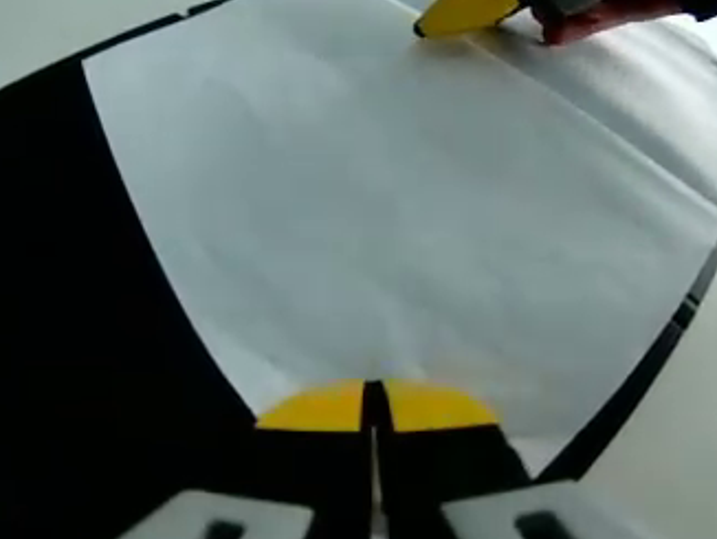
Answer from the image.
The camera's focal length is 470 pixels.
[request] Depth reading at point column 586, row 73? [centimetres]
[reply] Approx. 20.8 cm.
[request] Depth reading at point column 594, row 379? [centimetres]
[reply] Approx. 13.0 cm.
[request] Depth reading at point column 632, row 201? [centimetres]
[reply] Approx. 16.5 cm.
[request] Depth reading at point column 522, row 401? [centimetres]
[reply] Approx. 12.8 cm.
[request] Depth reading at point column 403, row 75? [centimetres]
[reply] Approx. 20.6 cm.
[request] Depth reading at point column 212, row 64? [centimetres]
[reply] Approx. 21.5 cm.
[request] What distance separates point column 212, row 64 from point column 403, row 75? [centimetres]
[reply] Approx. 10.0 cm.
[request] depth of point column 227, row 368
[centimetres]
[reply] Approx. 13.4 cm.
